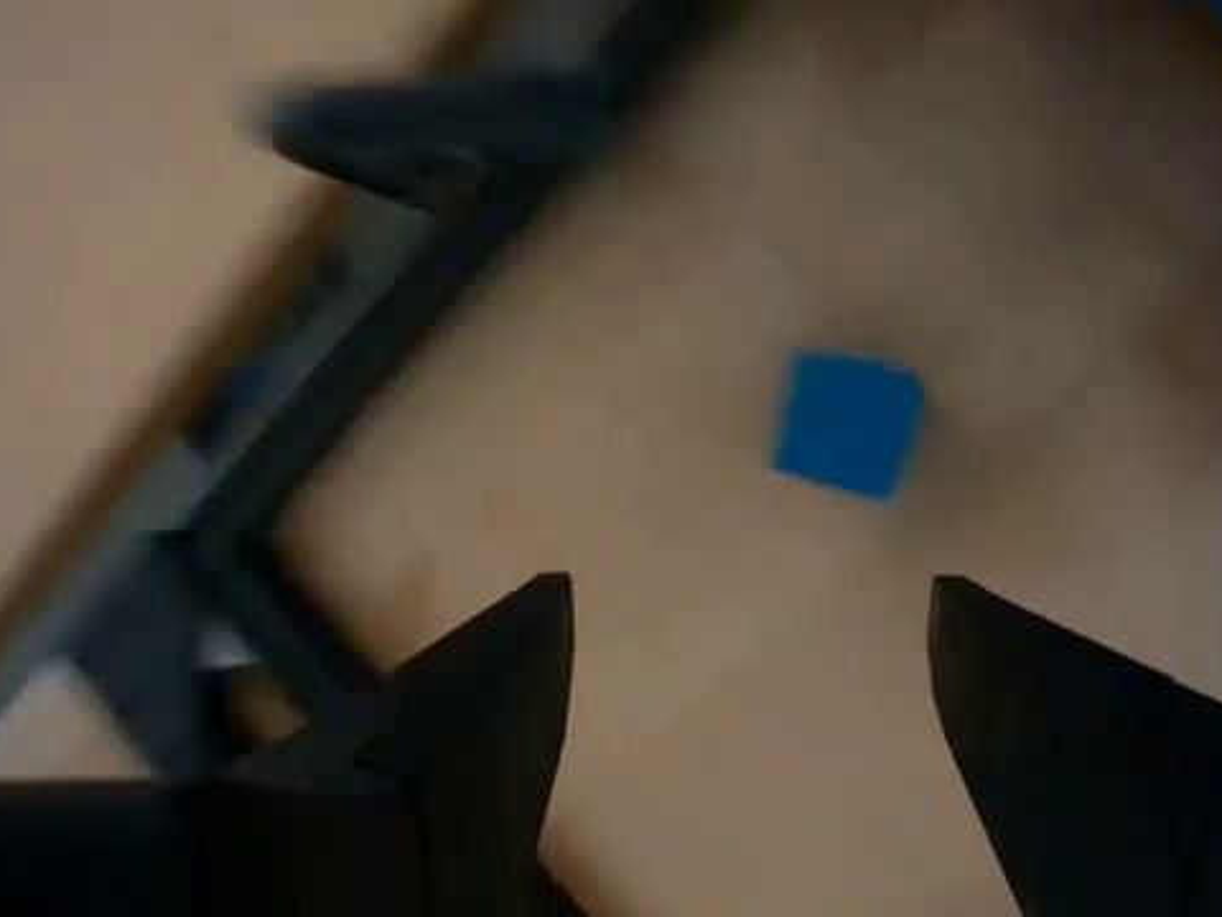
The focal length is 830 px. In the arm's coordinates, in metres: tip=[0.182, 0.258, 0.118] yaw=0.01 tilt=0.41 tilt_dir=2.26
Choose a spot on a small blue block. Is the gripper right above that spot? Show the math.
Small blue block: pixel (849, 424)
Where the gripper would land: (838, 525)
Error right in the image ≈ 0.004 m
Error up in the image ≈ 0.027 m
Image right, in the arm's axes = (cos(yaw), sin(yaw)) = (cos(0.01), sin(0.01)) = (1.000, 0.010)
Image up, in the arm's axes = (-sin(yaw), cos(yaw)) = (-0.010, 1.000)
Move = error right * image right + error up * image up = 0.004 * (1.000, 0.010) + 0.027 * (-0.010, 1.000) = (0.004, 0.027) m
New position = tip + move = (0.182, 0.258) + (0.004, 0.027) = (0.186, 0.285) m
Distance to move = sqrt(0.004^2 + 0.027^2) = 0.027 m
Lined up (within 0.02 m)? 0.027 >= 0.02, so no
